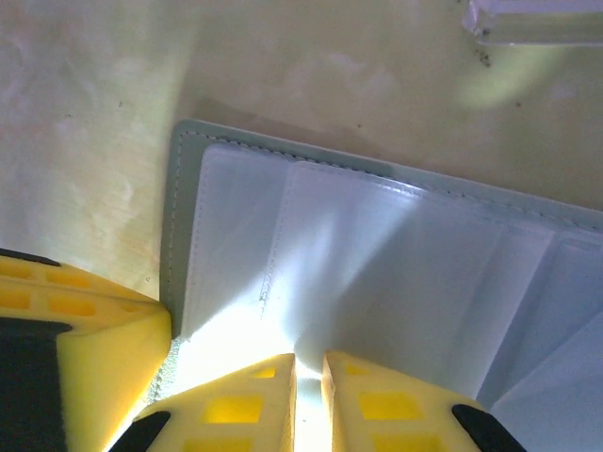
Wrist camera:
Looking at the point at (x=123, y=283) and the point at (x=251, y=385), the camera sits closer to the point at (x=251, y=385).
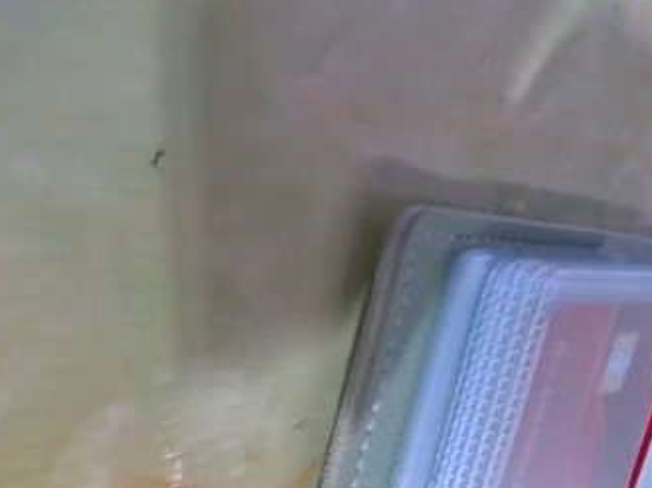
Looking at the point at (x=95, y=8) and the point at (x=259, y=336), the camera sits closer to the point at (x=95, y=8).
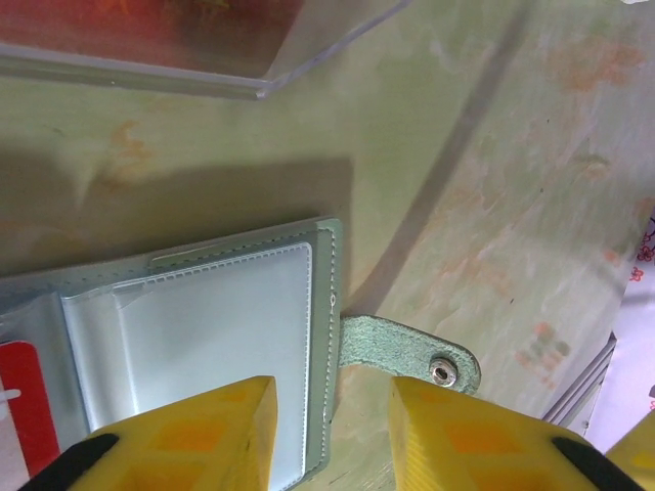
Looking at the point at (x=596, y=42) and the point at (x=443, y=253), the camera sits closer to the point at (x=443, y=253).
